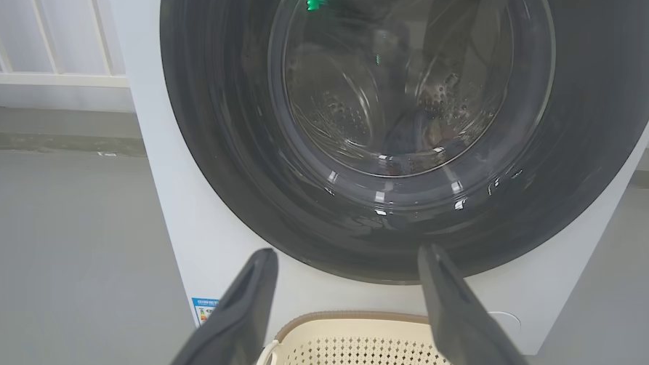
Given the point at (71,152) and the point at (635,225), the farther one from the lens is the point at (71,152).
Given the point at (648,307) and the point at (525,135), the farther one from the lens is the point at (648,307).
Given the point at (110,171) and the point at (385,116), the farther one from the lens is the point at (110,171).
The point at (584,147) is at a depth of 13.3 inches.
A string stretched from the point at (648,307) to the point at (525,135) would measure 24.5 inches.
